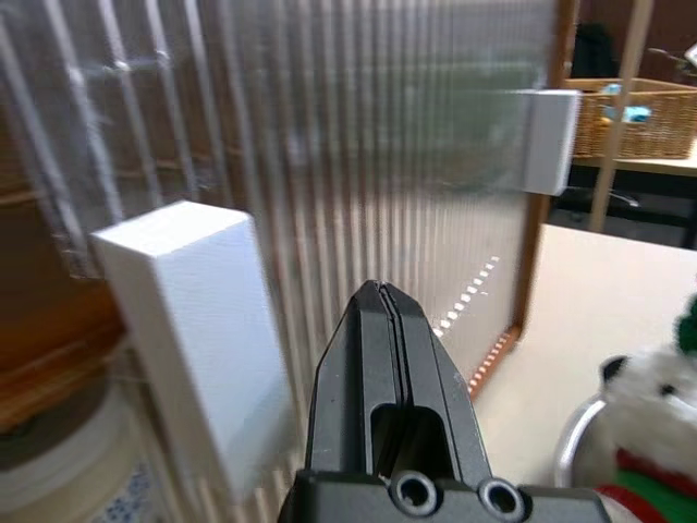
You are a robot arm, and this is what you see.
**Out of pixel (21,219) and pixel (671,397), which one is the farther away?
[1] pixel (21,219)
[2] pixel (671,397)**
2

**What depth would a depth sensor at the camera report for pixel (418,333)?
[1] 17.4 centimetres
[2] 12.1 centimetres
[3] 8.4 centimetres**
3

**How long would a straight line from pixel (528,341) to pixel (490,377) be?
[1] 5.4 centimetres
[2] 9.6 centimetres**
1

**Need the closer of pixel (62,299) and pixel (528,341) to the camera.
[1] pixel (62,299)
[2] pixel (528,341)**
1

**Which one is farther, camera-wise: pixel (149,295) or pixel (490,377)?
[1] pixel (149,295)
[2] pixel (490,377)**
2

**How far is pixel (418,333) from pixel (21,219)?
[1] 2.6 centimetres
[2] 1.5 centimetres
[3] 7.3 centimetres
[4] 4.3 centimetres**
3

